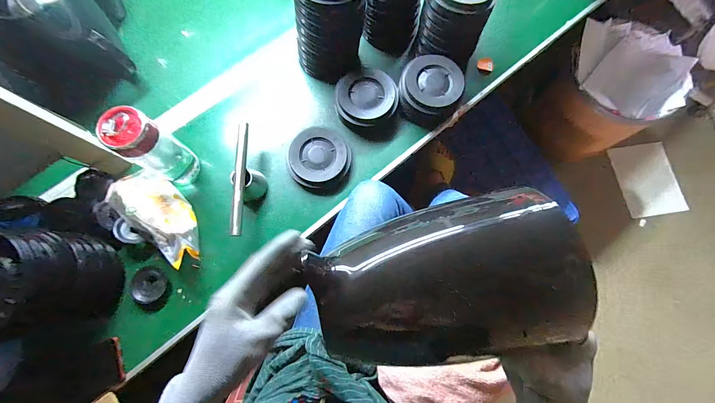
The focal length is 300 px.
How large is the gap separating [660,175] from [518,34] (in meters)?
1.10

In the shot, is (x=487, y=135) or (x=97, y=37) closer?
(x=97, y=37)

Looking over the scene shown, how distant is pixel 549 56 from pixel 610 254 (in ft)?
3.00

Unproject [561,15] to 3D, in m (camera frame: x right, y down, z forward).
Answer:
(0.506, -0.461, 0.757)

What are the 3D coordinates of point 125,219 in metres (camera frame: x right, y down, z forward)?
(-0.415, 0.032, 0.544)

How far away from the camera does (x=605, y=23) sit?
1.10m

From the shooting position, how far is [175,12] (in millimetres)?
676

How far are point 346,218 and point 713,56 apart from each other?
1413 mm

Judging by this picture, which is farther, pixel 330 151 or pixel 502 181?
pixel 502 181

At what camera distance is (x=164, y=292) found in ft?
1.71

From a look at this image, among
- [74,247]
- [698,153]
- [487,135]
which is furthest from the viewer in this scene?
[698,153]

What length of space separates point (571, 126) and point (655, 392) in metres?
1.10

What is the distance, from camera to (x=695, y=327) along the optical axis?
1221 millimetres

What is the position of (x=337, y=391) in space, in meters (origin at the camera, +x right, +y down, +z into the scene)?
(-0.027, 0.253, 0.407)

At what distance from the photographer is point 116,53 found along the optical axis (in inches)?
23.50

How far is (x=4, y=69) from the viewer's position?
0.56 metres

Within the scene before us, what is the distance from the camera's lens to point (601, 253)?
1.35 m

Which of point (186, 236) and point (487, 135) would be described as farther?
point (487, 135)

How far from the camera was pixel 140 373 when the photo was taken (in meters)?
0.50

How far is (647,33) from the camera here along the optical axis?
1.11 metres

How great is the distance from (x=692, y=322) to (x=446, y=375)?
1486 mm

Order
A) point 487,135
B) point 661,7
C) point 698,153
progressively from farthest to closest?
point 698,153 → point 661,7 → point 487,135
